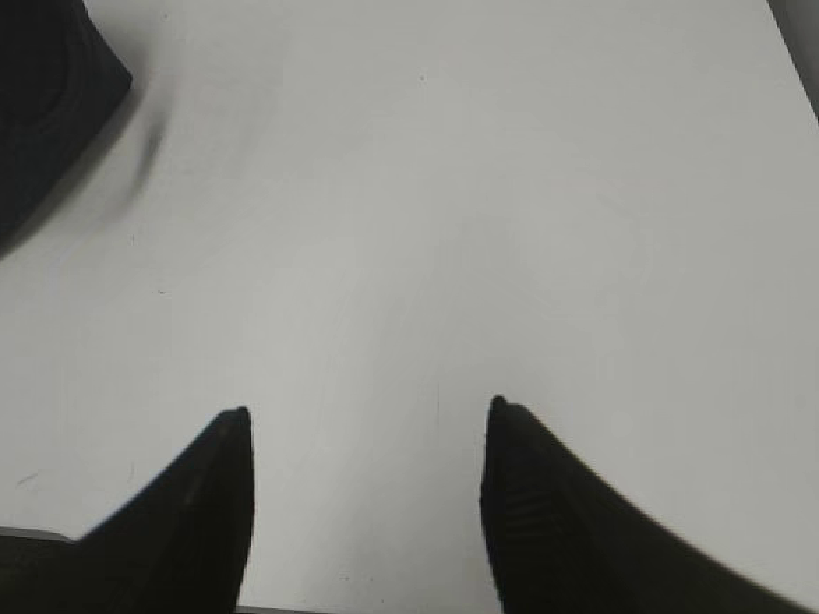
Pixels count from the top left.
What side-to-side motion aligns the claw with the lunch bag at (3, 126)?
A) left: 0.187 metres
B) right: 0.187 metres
A
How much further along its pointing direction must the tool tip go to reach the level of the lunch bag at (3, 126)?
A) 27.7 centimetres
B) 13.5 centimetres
A
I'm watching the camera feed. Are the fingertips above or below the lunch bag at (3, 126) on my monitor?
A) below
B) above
A
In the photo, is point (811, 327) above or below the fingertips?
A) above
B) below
A
